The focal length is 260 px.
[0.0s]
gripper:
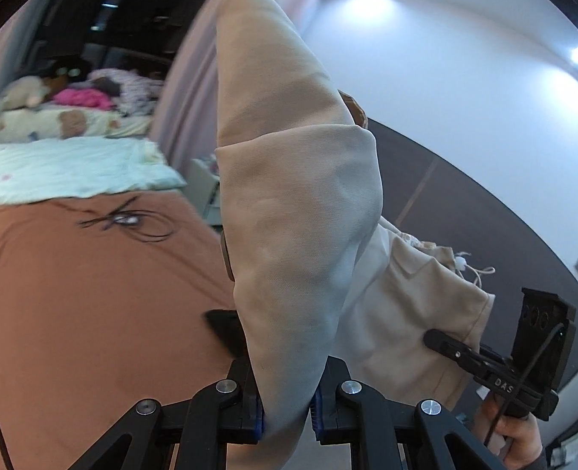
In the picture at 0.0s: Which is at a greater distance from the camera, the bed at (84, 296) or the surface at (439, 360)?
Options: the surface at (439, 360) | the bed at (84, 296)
the bed at (84, 296)

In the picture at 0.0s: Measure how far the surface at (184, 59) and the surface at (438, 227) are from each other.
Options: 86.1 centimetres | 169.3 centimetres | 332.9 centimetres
169.3 centimetres

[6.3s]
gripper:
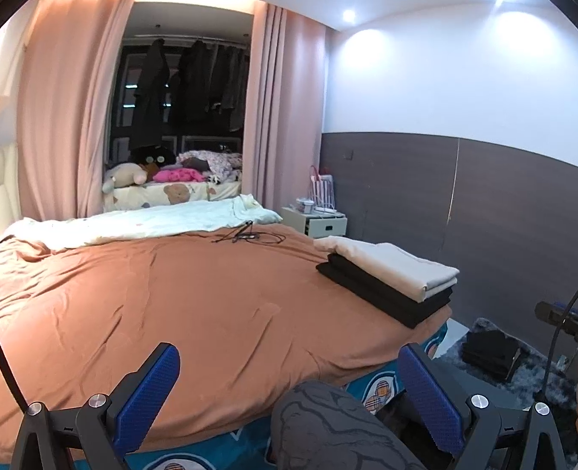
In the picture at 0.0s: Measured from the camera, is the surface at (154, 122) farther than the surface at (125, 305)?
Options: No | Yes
Yes

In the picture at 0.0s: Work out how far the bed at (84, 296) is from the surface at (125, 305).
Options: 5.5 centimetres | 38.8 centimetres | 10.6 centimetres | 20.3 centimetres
10.6 centimetres

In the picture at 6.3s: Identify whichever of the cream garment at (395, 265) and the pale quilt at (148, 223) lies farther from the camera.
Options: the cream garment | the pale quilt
the pale quilt

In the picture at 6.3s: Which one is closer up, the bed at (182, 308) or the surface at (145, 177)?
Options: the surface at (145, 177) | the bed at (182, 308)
the bed at (182, 308)

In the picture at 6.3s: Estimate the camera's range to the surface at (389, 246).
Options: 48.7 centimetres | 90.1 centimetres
90.1 centimetres

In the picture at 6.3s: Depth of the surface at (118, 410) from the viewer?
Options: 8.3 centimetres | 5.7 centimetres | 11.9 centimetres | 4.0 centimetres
5.7 centimetres

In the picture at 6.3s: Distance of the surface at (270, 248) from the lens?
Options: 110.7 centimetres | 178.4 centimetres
110.7 centimetres

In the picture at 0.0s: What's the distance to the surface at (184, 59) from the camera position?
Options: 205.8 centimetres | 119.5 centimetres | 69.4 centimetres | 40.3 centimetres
119.5 centimetres

